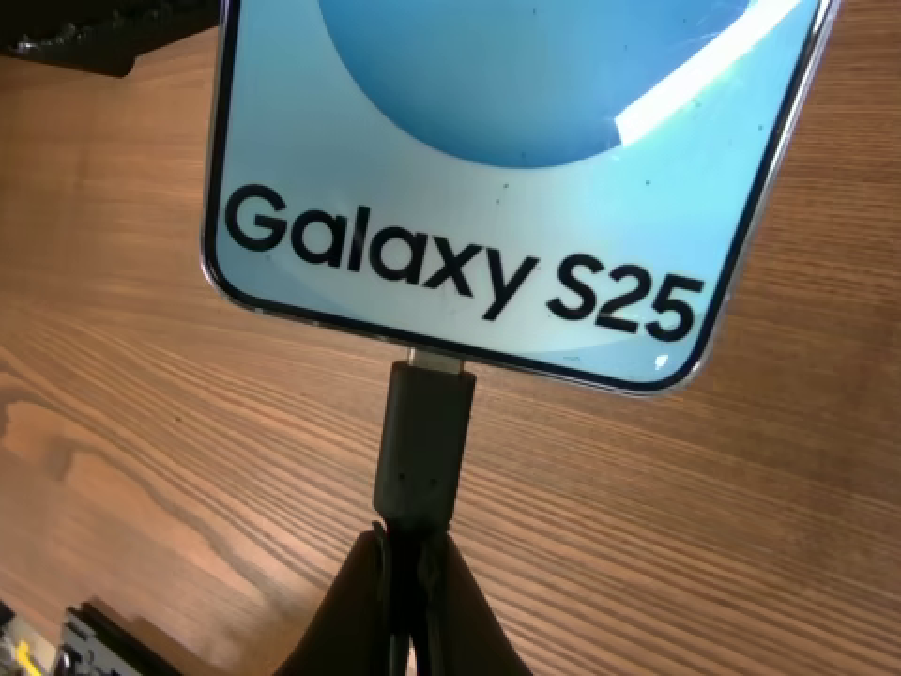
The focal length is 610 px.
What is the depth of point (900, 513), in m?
0.25
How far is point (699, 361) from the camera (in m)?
0.08
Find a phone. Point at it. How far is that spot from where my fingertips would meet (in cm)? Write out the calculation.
Where the fingertips would meet: pixel (405, 560), depth ≈ 9.5 cm
Phone: pixel (494, 160), depth ≈ 7.5 cm
Ahead = object depth - fingertip depth = 7.5 - 9.5 = -2.0 cm
Right of the fingertips ≈ 1.1 cm
Down from the fingertips ≈ -5.7 cm
Total distance = √(ahead² + right² + down²) = √((-2.0)² + 1.1² + (-5.7)²) = 6.1 cm
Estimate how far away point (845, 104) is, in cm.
27.3
